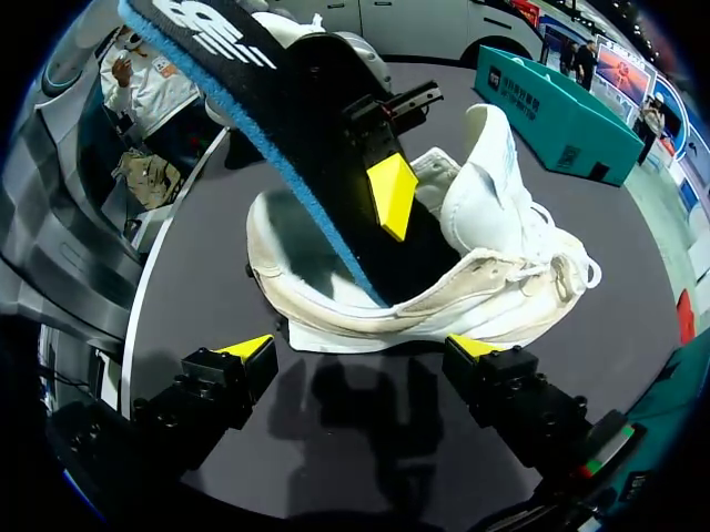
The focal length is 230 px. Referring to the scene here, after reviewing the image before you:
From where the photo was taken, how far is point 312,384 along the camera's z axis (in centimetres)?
16.8

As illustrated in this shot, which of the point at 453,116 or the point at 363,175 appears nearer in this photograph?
the point at 363,175

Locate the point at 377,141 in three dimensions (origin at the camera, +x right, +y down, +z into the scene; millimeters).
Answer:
(11, -69, 131)

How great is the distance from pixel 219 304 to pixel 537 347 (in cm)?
31.8

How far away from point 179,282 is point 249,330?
0.134 metres

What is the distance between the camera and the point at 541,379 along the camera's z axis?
5.8 centimetres

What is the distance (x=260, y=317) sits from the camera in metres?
0.201

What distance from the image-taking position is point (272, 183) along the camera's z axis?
0.978 feet

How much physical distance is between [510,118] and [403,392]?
513 millimetres

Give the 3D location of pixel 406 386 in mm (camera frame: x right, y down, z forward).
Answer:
(36, 103, 162)

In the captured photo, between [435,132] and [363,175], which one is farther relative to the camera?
[435,132]

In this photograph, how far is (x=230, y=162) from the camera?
350mm

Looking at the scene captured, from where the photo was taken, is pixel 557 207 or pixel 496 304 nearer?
pixel 496 304

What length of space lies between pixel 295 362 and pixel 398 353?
0.283 feet

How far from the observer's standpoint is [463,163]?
0.953 ft

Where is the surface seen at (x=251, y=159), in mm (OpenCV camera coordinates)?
(-183, -161, 342)

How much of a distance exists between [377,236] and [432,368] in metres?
0.123

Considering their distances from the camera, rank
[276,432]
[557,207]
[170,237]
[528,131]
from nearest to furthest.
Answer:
[276,432], [557,207], [170,237], [528,131]

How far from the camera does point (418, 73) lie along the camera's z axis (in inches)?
21.03

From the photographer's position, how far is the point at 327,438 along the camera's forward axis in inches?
5.62

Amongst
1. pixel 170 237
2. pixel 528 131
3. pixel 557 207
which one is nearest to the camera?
pixel 557 207

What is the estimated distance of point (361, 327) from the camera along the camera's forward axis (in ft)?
0.381

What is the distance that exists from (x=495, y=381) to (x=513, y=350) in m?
0.020
